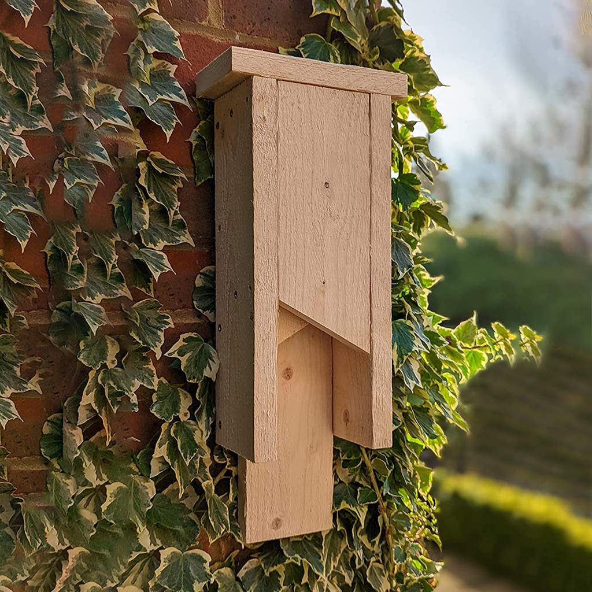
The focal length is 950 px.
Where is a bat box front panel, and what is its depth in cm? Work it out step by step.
Position in the image: (324, 208)
Opposite edges: (317, 88), (334, 337)
Span in the image = √((334 − 317)² + (337 − 88)²) = 250 px
True span ≈ 15.9 cm
Depth = focal length × true span / span in the image = 950 × 15.9 / 250 = 60.4 cm
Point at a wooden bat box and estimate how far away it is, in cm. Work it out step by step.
Position in the image: (299, 274)
Opposite edges: (296, 534), (303, 58)
Span in the image = √((303 − 296)² + (534 − 58)²) = 476 px
True span ≈ 30.8 cm
Depth = focal length × true span / span in the image = 950 × 30.8 / 476 = 61.5 cm
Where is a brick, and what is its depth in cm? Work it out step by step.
Position in the image: (199, 211)
Opposite edges: (192, 177), (204, 247)
Span in the image = √((204 − 192)² + (247 − 177)²) = 71 px
True span ≈ 4.9 cm
Depth = focal length × true span / span in the image = 950 × 4.9 / 71 = 65.6 cm
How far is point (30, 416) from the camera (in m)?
0.613
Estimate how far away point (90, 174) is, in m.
0.605
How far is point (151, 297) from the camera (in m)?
0.632
